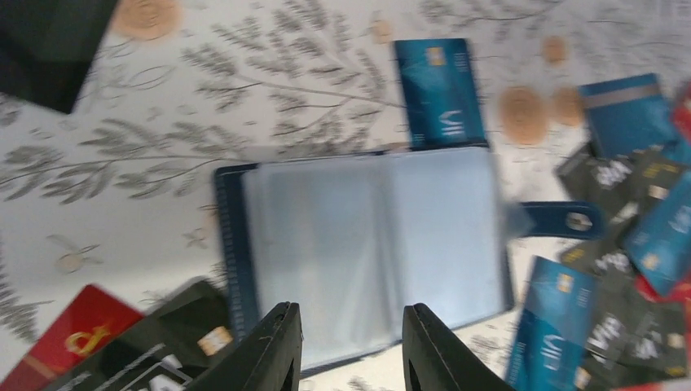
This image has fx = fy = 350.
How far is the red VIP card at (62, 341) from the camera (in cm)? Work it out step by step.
Real size ≈ 1.9 cm
Opposite edges: (51, 325), (78, 363)
Size in pixels = √((78 - 51)² + (363 - 325)²) = 47 px
Distance = focal length × real size / size in pixels = 350 × 1.9 / 47 = 14.1 cm
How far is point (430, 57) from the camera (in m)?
0.207
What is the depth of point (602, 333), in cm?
23.2
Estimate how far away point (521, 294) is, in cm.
21.6
